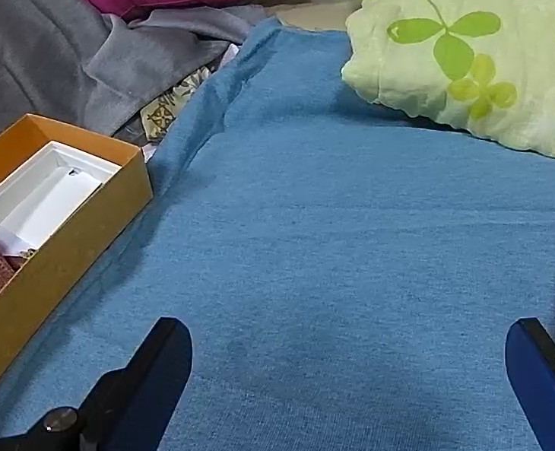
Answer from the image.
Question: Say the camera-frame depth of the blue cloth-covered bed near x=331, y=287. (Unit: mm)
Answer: ~321 millimeters

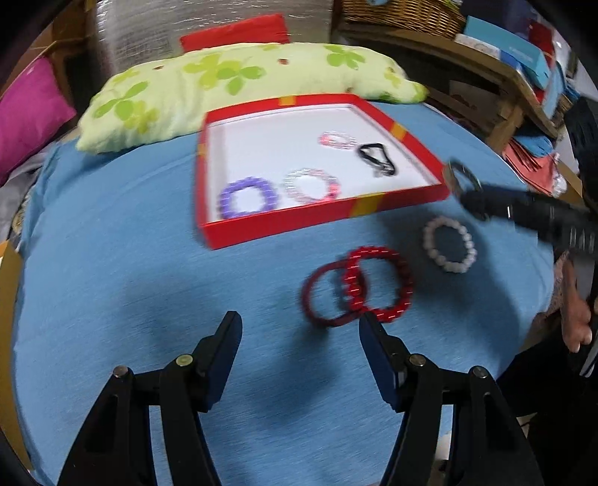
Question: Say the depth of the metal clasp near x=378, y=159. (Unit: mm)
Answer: ~255 millimeters

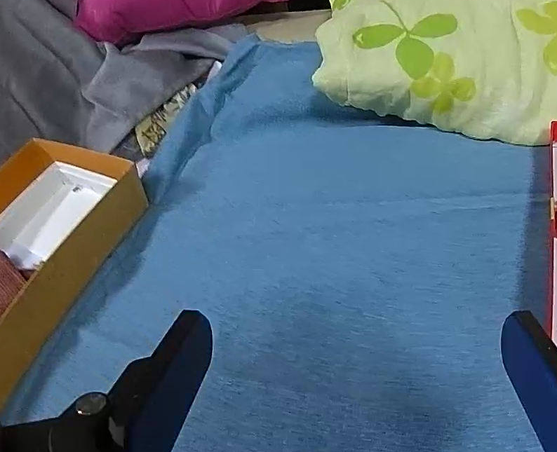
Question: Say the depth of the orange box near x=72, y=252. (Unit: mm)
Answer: ~375 millimeters

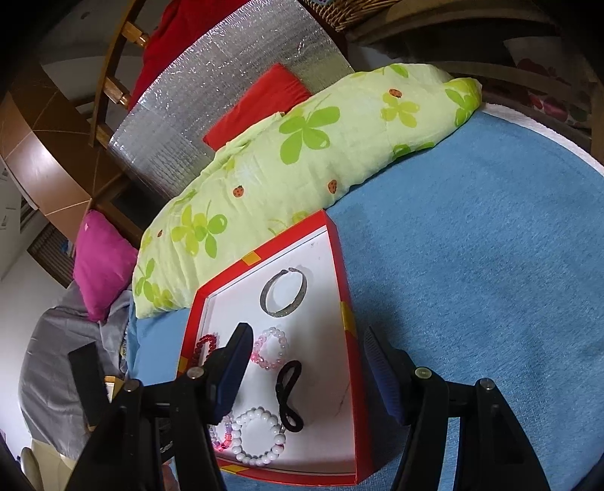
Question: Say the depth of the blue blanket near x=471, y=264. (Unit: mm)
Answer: ~160 millimeters

